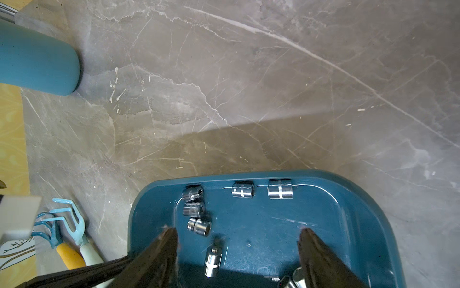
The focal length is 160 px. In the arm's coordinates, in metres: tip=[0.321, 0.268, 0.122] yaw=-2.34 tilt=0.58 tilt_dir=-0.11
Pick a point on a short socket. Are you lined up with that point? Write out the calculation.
Short socket: at (200, 226)
Where the gripper would land: (266, 189)
Offset right in the image ~ -0.081 m
Offset up in the image ~ -0.050 m
Image right, in the arm's axes = (cos(yaw), sin(yaw)) = (cos(-2.34), sin(-2.34)) = (-0.696, -0.718)
Image up, in the arm's axes = (-sin(yaw), cos(yaw)) = (0.718, -0.696)
Move = offset right * image right + offset up * image up = -0.081 * (-0.696, -0.718) + (-0.050) * (0.718, -0.696) = (0.020, 0.093) m
New position = tip + move = (0.321, 0.268) + (0.020, 0.093) = (0.341, 0.361) m
Distance to move = sqrt(0.020**2 + 0.093**2) = 0.095 m
Lined up (within 0.02 m)? 0.095 >= 0.02, so no
